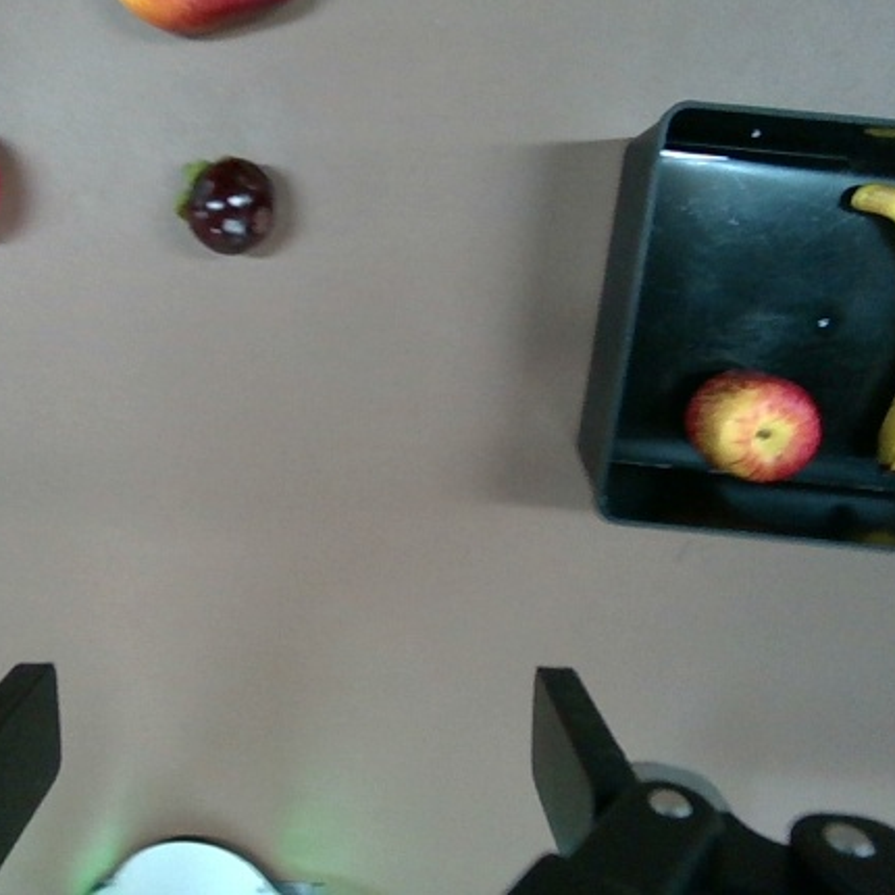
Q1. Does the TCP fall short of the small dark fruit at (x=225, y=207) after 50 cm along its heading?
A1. No

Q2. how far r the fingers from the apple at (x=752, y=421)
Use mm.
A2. About 428 mm

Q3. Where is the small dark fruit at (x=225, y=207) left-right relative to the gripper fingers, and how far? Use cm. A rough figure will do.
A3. 7 cm to the left

